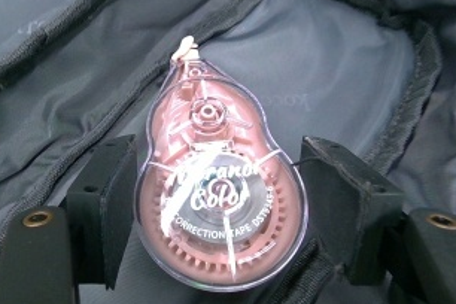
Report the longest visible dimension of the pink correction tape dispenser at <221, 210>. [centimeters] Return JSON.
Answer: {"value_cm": 5.9}
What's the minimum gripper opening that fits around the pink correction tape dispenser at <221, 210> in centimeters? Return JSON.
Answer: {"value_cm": 4.0}
